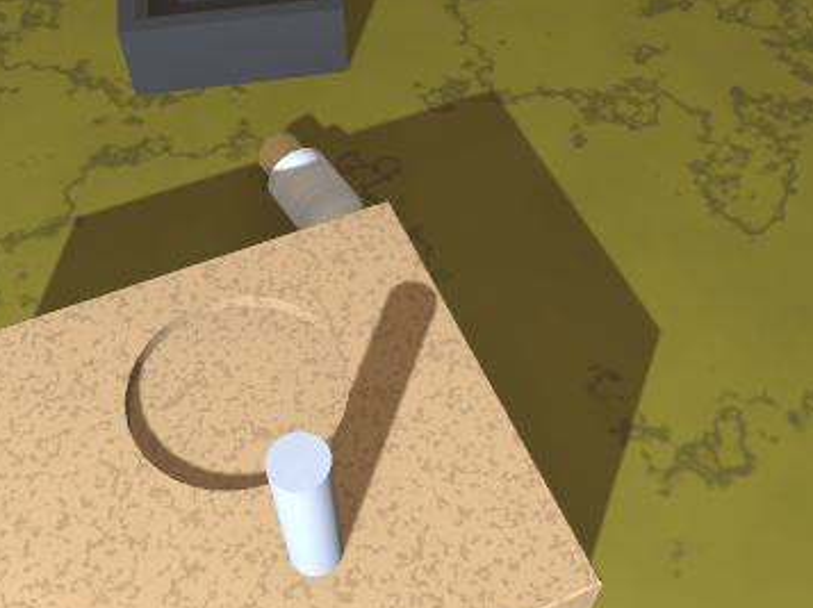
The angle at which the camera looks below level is 56°.
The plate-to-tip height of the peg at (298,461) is 3.5 cm.
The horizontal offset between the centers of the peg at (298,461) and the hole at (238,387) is 3.7 cm.
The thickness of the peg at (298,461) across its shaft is 1.0 cm.
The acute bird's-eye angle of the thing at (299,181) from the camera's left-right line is 56°.
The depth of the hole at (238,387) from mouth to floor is 0.4 cm.
